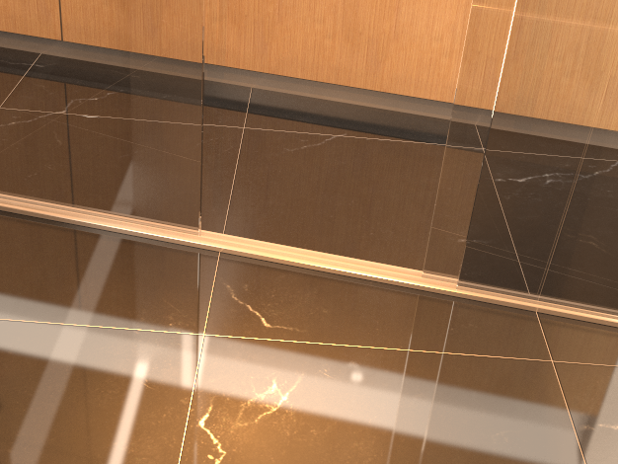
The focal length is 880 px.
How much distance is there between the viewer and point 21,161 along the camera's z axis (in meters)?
2.87

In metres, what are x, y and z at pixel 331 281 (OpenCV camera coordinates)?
(0.07, 0.16, 2.76)

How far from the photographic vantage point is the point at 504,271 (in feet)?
8.78

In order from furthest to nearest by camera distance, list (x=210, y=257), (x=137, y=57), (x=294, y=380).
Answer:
(x=210, y=257)
(x=137, y=57)
(x=294, y=380)

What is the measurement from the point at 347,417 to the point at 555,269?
0.82 metres

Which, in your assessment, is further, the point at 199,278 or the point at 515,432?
the point at 199,278

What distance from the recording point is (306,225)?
3.02 m

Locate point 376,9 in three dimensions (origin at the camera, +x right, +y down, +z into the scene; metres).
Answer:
(0.28, -0.92, 3.60)

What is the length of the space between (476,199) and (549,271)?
1.07 ft

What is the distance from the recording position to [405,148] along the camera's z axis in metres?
3.58

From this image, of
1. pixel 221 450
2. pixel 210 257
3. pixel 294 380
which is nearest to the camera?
pixel 221 450

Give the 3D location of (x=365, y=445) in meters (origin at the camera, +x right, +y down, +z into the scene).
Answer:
(0.14, 0.53, 2.19)

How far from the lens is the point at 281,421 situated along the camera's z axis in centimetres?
224

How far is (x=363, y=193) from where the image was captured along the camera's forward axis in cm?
324

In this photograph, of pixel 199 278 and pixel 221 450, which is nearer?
pixel 221 450

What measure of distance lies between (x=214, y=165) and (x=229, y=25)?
78 cm

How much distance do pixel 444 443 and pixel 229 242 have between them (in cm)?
101

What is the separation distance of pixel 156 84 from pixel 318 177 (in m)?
0.88

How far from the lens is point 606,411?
2363mm

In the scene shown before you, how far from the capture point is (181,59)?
2.56 meters

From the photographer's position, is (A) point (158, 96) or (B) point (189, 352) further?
(A) point (158, 96)

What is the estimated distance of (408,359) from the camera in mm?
2474

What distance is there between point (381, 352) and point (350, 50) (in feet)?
5.45
